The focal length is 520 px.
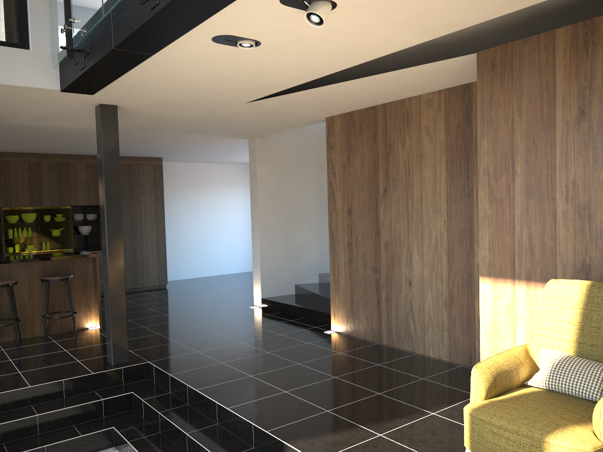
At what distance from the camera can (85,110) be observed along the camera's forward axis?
561cm

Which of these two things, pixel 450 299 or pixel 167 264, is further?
pixel 167 264

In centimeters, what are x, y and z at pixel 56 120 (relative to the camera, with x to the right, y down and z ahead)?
(-291, -133, 620)

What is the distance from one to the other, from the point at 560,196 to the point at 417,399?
1.94 meters

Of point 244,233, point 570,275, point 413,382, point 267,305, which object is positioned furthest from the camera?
point 244,233

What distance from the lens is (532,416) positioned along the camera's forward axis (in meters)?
2.58

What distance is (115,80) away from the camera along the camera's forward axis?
14.1 ft

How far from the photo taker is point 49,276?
21.9ft

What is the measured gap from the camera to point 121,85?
457cm

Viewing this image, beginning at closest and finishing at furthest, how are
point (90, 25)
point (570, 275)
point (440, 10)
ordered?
1. point (440, 10)
2. point (570, 275)
3. point (90, 25)

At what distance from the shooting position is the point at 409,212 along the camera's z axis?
5.51m

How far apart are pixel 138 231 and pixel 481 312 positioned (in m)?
8.07

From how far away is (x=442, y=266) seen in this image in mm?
5205

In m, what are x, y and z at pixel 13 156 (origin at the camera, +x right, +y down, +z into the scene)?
(-5.04, -1.34, 9.15)

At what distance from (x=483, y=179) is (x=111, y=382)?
4037 millimetres

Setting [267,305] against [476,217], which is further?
[267,305]

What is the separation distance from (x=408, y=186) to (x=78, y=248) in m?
7.65

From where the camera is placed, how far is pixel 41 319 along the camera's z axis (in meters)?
6.84

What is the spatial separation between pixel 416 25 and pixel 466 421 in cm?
235

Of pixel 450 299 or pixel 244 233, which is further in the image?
pixel 244 233

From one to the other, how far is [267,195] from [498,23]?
477 centimetres

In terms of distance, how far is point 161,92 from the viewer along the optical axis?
4858 mm

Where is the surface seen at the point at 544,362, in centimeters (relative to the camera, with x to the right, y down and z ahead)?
(143, 76, 306)
